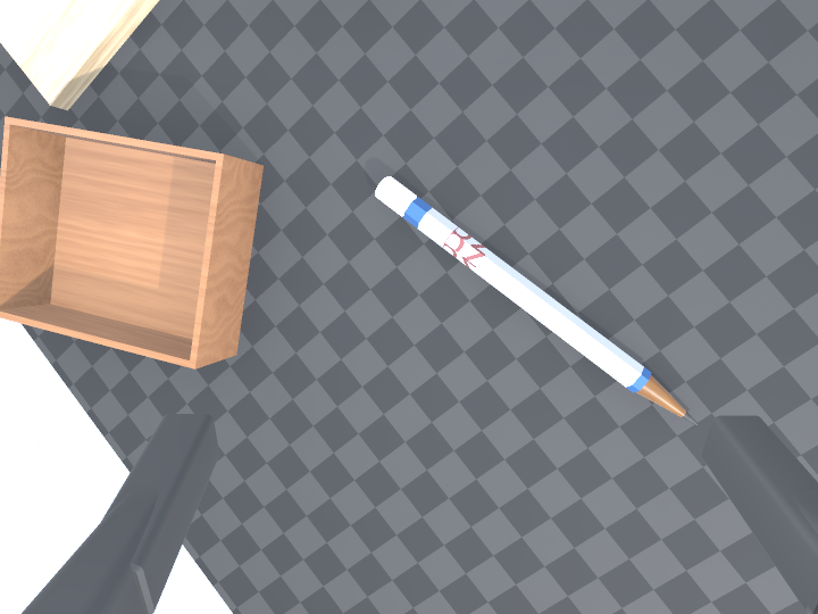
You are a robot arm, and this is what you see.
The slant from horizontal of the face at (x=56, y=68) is 0 deg.
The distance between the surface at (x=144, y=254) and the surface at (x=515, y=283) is 16 cm.
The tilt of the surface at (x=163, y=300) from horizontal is 0 deg.
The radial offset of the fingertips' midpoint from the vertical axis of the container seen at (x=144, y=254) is 16 cm.
